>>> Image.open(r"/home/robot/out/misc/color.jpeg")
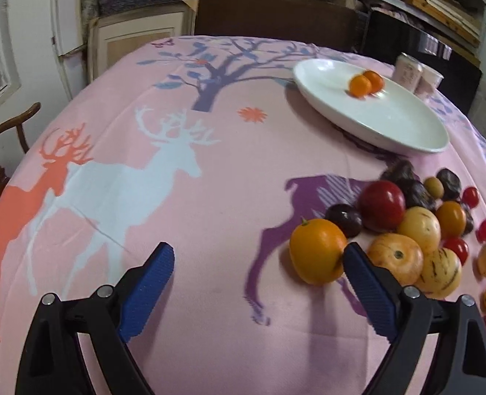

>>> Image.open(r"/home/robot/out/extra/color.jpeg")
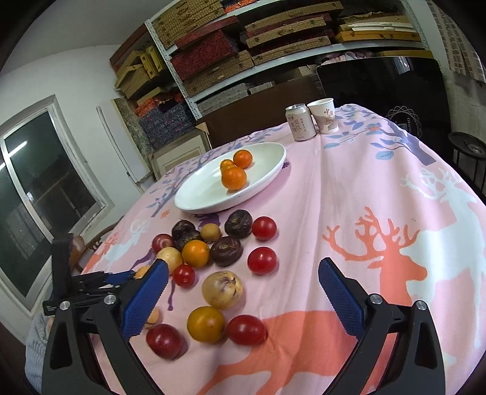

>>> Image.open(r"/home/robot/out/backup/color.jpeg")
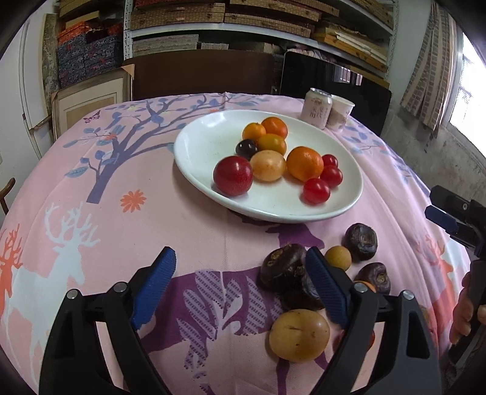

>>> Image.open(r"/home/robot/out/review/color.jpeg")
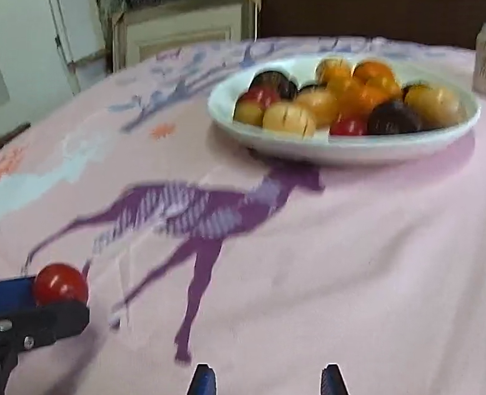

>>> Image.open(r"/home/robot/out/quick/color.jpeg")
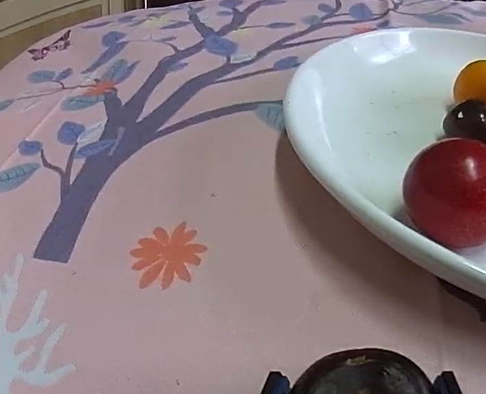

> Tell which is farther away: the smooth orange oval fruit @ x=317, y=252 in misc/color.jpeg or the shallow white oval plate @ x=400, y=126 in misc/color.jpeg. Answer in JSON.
{"result": "shallow white oval plate"}
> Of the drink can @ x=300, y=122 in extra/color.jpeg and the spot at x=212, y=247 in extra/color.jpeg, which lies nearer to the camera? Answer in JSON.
{"result": "spot at x=212, y=247 in extra/color.jpeg"}
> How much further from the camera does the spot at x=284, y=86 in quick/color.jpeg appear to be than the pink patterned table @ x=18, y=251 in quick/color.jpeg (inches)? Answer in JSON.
{"result_in": 3.3}
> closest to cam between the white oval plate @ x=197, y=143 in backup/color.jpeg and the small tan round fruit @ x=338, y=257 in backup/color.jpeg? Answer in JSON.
{"result": "small tan round fruit"}
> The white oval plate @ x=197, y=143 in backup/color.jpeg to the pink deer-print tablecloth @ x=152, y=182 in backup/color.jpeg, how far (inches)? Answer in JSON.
{"result_in": 3.3}
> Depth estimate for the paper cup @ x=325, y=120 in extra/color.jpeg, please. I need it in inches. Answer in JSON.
{"result_in": 15.5}
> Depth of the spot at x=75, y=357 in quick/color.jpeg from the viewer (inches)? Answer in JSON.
{"result_in": 5.6}
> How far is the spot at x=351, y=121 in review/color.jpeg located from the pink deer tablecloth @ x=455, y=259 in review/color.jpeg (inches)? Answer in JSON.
{"result_in": 5.3}
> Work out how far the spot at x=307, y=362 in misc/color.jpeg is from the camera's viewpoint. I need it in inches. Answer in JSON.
{"result_in": 4.0}
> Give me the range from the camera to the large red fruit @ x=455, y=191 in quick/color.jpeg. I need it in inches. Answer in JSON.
{"result_in": 5.1}
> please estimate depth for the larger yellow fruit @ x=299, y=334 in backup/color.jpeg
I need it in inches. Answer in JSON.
{"result_in": 3.5}
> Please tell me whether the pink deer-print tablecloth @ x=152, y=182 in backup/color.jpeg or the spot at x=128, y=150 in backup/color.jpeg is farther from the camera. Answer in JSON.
{"result": "spot at x=128, y=150 in backup/color.jpeg"}
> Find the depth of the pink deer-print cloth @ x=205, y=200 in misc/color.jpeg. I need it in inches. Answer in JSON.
{"result_in": 6.7}
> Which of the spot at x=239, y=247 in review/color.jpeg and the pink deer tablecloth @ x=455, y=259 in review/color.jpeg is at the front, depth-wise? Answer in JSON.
{"result": "pink deer tablecloth @ x=455, y=259 in review/color.jpeg"}
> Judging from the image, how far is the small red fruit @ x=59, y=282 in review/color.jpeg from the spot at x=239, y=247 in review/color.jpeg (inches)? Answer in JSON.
{"result_in": 4.3}
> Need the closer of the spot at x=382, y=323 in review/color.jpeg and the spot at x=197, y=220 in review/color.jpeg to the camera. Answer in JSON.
{"result": "spot at x=382, y=323 in review/color.jpeg"}
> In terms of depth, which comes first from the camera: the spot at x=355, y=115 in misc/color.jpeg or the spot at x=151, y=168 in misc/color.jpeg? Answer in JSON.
{"result": "spot at x=151, y=168 in misc/color.jpeg"}
